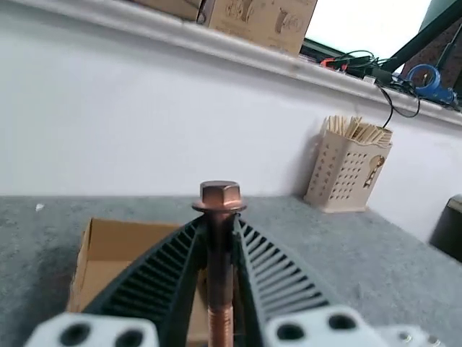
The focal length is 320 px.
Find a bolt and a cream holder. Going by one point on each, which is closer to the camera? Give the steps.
Bolt: at (219, 207), depth ≈ 12.3 cm
Cream holder: at (347, 173), depth ≈ 63.8 cm
Depths: 12.3 < 63.8
Answer: bolt
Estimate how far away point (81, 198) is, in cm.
46.0
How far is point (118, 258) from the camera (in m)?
0.356
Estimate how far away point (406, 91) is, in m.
0.736
